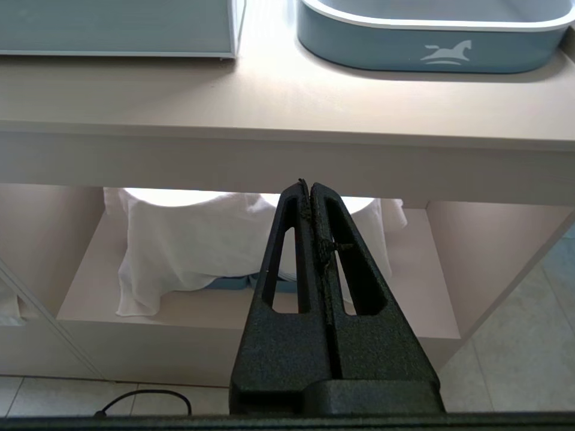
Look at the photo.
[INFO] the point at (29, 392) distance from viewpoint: 104.7 centimeters
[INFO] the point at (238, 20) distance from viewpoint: 47.9 centimeters
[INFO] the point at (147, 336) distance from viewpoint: 82.1 centimeters
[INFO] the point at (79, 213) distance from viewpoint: 84.6 centimeters
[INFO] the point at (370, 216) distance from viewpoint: 68.2 centimeters
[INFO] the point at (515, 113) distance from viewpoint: 42.3 centimeters
